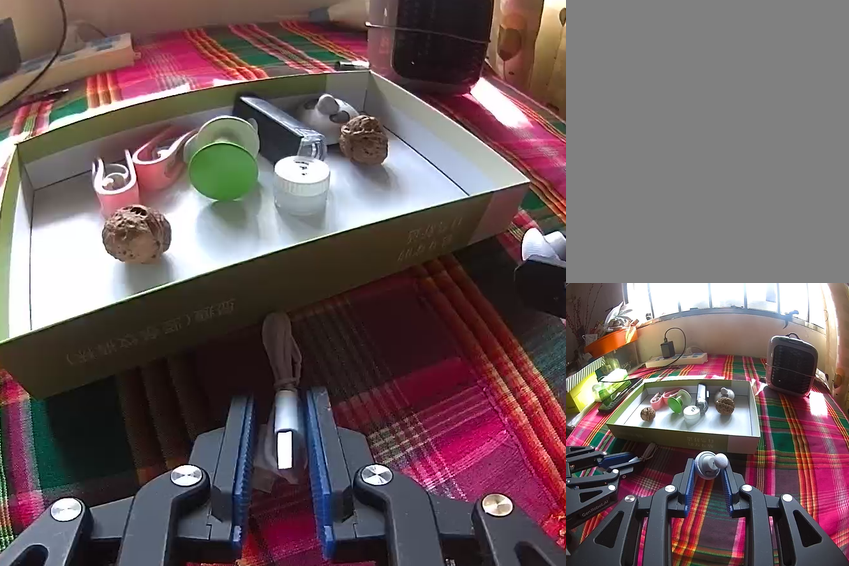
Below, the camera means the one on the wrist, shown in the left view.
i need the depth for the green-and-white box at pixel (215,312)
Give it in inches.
~5.0 in.
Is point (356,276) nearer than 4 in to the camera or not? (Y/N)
N.
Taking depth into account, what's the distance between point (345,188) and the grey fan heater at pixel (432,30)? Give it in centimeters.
~20.0 cm.
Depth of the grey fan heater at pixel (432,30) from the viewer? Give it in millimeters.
~268 mm.
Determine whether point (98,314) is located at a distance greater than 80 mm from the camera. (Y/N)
Y.
